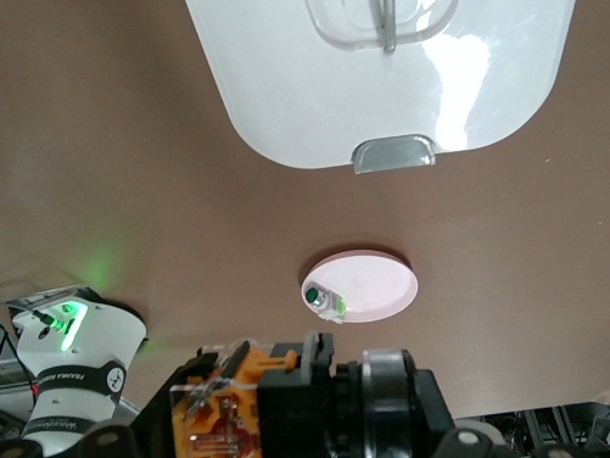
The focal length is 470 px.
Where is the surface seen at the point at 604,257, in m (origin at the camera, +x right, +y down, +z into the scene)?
(0.469, 0.045, 0.707)

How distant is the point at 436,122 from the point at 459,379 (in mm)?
842

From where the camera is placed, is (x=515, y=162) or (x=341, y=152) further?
(x=515, y=162)

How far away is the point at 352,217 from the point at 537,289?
0.368 m

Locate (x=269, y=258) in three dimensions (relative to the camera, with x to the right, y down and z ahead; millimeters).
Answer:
(-52, 45, 717)

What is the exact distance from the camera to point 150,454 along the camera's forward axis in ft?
0.384

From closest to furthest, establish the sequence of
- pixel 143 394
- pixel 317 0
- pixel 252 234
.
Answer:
pixel 317 0, pixel 252 234, pixel 143 394

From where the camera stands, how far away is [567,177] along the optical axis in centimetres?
58.6

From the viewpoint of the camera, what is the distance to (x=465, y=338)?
897 mm

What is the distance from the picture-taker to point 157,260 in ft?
2.367

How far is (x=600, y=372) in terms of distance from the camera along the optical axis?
1014mm

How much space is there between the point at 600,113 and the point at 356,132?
1.128 ft

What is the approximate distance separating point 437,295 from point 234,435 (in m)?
0.711

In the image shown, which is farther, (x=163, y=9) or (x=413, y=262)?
(x=413, y=262)

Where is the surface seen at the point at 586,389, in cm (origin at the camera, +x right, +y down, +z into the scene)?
(67.1, 38.3, 108.3)

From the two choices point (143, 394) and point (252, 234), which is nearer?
point (252, 234)

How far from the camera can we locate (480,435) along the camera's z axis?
0.111m

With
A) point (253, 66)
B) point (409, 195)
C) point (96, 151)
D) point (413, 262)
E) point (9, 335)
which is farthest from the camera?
point (9, 335)

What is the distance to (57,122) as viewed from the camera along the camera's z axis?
1.759 feet

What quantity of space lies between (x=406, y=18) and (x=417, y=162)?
115mm

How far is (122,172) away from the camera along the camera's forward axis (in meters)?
0.591

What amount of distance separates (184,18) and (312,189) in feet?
0.823

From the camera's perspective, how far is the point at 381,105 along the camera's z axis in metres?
0.334
